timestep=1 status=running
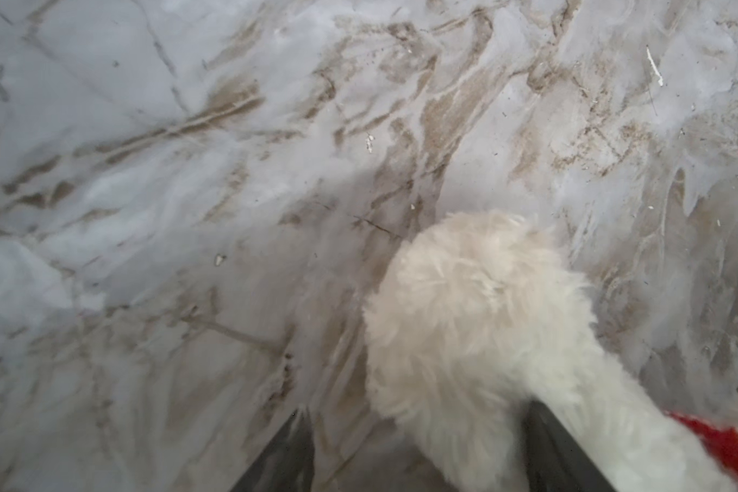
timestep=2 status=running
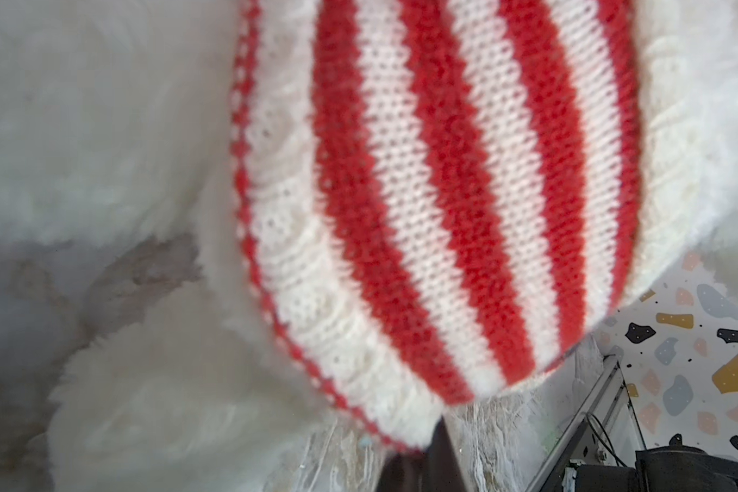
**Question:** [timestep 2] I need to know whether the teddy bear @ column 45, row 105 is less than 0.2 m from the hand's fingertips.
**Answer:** Yes

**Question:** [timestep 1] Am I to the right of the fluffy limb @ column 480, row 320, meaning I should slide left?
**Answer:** No

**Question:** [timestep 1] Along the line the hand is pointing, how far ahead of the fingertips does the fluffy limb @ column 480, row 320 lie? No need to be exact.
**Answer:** Around 0.01 m

